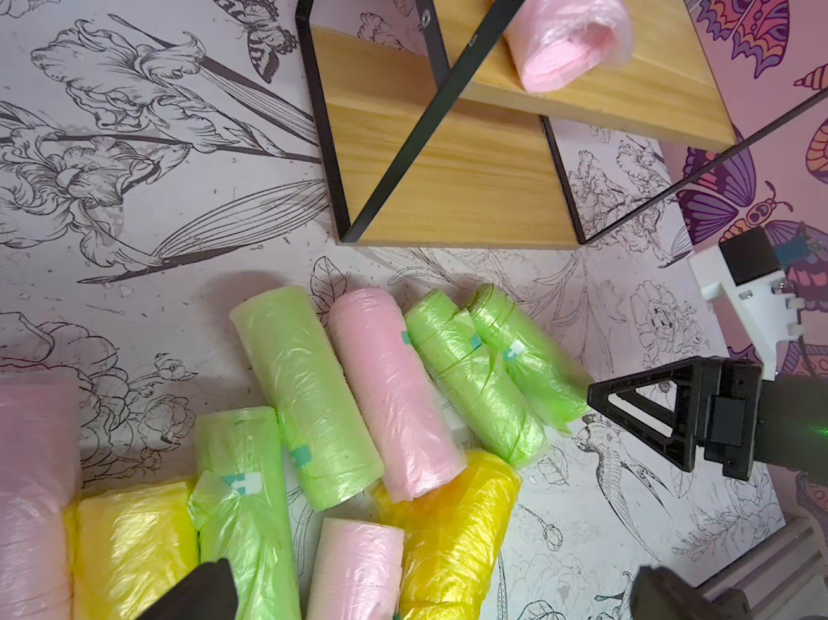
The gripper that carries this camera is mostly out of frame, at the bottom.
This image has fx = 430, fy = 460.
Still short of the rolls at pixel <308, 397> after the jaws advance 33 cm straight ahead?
No.
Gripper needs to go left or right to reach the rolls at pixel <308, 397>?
Left.
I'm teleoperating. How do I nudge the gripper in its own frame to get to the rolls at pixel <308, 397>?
7.9 cm left / 5.6 cm down / 16.0 cm forward.
